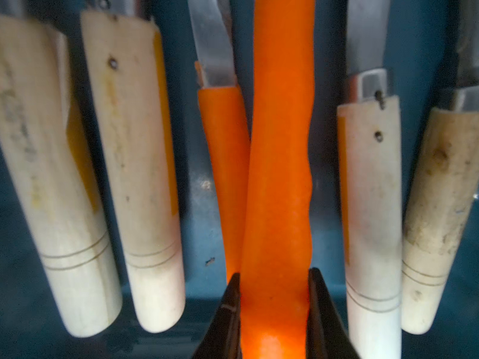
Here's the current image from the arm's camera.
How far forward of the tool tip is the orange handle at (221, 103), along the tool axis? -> About 0.6 inches, forward only.
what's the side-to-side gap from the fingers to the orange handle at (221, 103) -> Approximately 0.6 inches left.
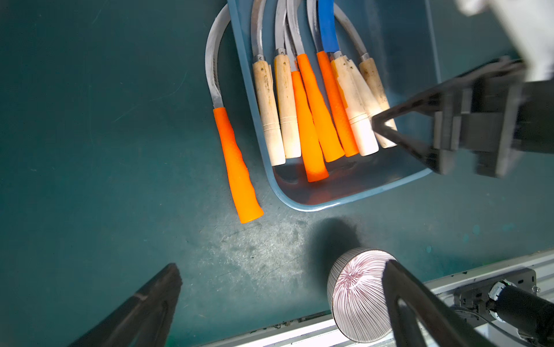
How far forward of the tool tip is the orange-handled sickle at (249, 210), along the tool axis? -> About 5.5 inches, forward only.
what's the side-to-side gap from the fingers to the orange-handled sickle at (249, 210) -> Approximately 1.3 inches left.
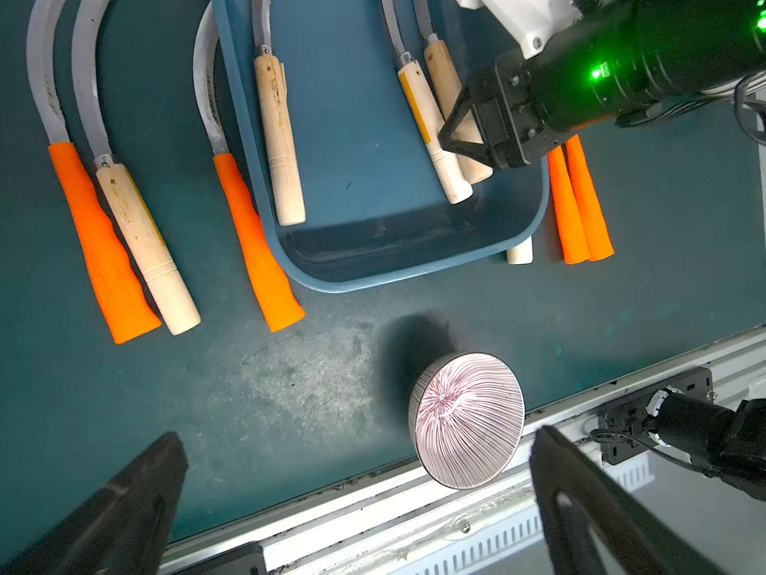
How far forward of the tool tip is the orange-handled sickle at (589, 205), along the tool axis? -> About 11.7 inches, forward only.
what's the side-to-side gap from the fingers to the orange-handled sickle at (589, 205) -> Approximately 10.6 inches right.
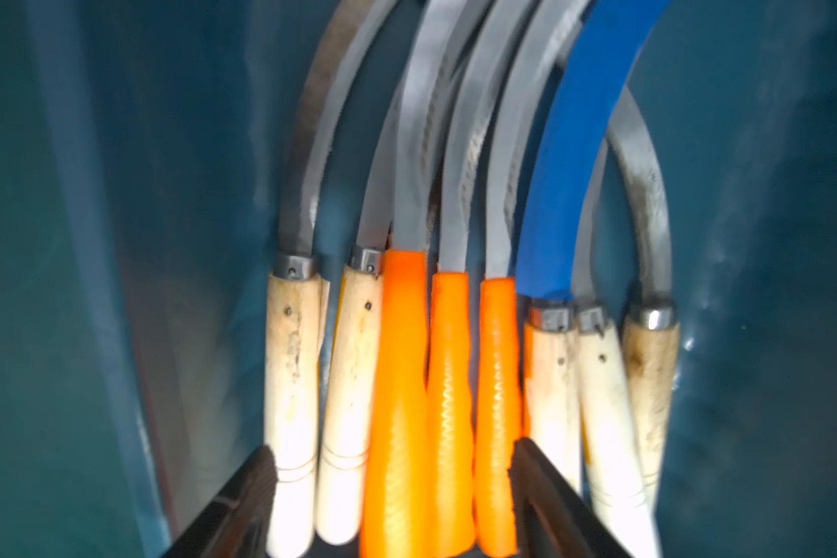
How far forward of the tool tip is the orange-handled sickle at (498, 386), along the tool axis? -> About 1.8 inches, forward only.
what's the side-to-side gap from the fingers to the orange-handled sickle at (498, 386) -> Approximately 2.0 inches right.
